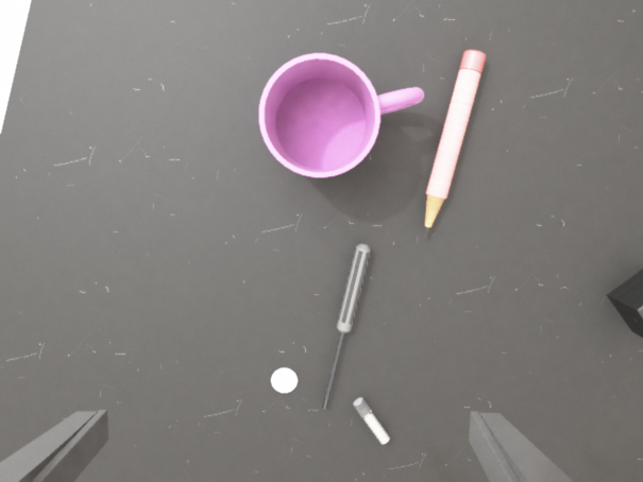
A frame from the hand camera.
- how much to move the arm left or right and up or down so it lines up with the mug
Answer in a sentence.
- The horizontal and vertical correction to target the mug is 0 inches to the right and 4 inches up.
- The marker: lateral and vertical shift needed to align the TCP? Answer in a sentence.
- Centering the claw on the marker means moving it 4 inches to the right and 4 inches up.
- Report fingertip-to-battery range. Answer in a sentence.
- The gap from the gripper tips to the battery is around 12 inches.
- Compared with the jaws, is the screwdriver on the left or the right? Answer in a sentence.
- For alignment with the screwdriver, the direction of travel is right.
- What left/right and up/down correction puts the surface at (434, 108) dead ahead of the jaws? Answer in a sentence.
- The horizontal and vertical correction to target the surface at (434, 108) is 4 inches to the right and 5 inches up.
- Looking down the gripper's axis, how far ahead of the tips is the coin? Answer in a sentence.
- Along the tool axis, the coin sits beyond the tool tip by 10 inches.
